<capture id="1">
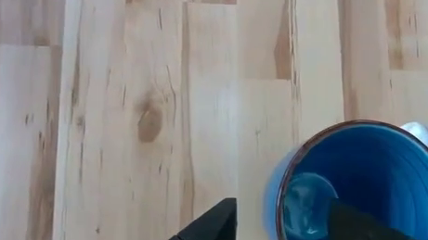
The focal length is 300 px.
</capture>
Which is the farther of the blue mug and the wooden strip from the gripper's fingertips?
The wooden strip
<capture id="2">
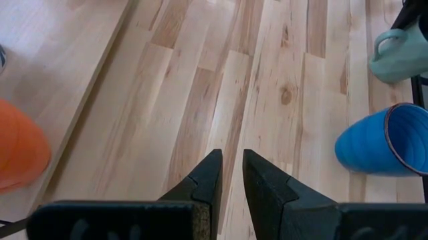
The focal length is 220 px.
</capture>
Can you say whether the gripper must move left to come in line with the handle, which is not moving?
Nope
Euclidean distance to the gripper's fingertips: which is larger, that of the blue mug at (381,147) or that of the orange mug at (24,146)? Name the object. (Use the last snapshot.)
The blue mug
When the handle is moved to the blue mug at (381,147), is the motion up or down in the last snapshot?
Down
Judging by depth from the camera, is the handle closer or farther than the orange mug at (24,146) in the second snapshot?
Farther
